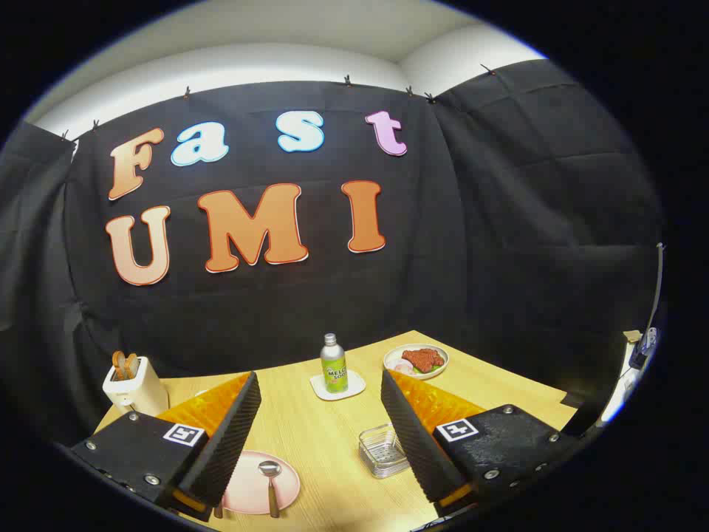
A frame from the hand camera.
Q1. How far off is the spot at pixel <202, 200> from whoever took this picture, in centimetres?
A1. 66.6 cm.

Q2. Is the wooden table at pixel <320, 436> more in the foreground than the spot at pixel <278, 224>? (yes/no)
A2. yes

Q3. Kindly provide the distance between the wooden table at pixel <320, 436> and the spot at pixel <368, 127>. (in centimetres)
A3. Somewhere around 122.3 cm.

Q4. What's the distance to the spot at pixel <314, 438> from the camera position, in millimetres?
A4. Around 370 mm.

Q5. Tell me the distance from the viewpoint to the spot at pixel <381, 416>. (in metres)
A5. Maybe 0.439 m.

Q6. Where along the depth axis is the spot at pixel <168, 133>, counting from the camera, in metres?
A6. 0.586 m or so.

